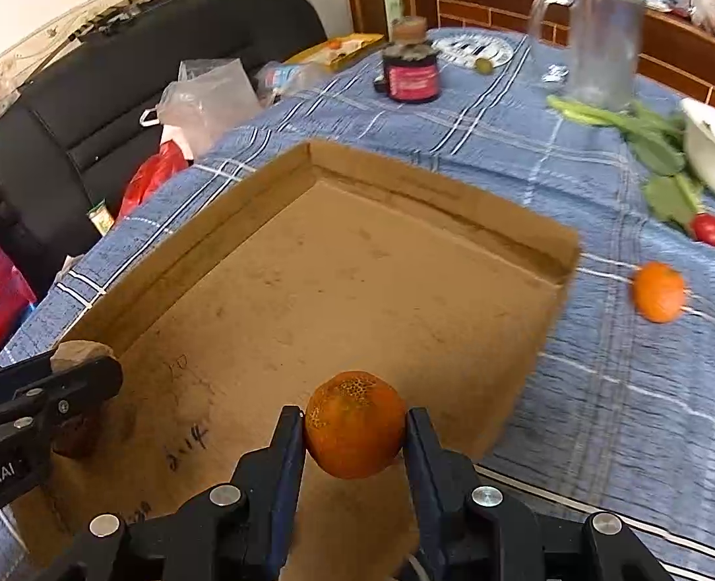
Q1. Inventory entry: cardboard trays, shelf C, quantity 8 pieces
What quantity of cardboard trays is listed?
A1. The entry lists 8 pieces.

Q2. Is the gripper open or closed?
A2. It is closed around an orange fruit.

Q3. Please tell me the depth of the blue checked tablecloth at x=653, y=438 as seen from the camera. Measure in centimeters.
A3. Approximately 15.1 centimeters.

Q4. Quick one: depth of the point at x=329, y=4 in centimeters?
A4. Approximately 123.6 centimeters.

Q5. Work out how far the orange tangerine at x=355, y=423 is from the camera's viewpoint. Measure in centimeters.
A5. Approximately 10.2 centimeters.

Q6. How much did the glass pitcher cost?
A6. I can't tell its price from the photo.

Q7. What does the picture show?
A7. A black gripper holds an orange fruit over a shallow cardboard box on a table with a blue cloth, with a jar, a clear pitcher and some greens nearby.

